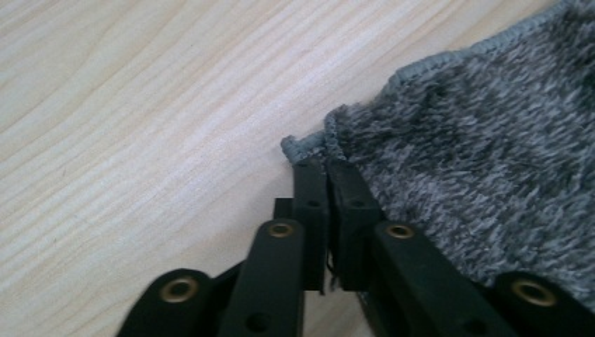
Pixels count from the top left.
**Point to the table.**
x=142, y=127

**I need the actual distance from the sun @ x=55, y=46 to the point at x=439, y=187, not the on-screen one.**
I can't find the sun in this picture.

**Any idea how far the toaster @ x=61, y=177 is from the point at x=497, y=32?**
I can't answer that: there isn't a toaster in the photo.

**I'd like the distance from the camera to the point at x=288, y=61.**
Close to 13.3 cm.

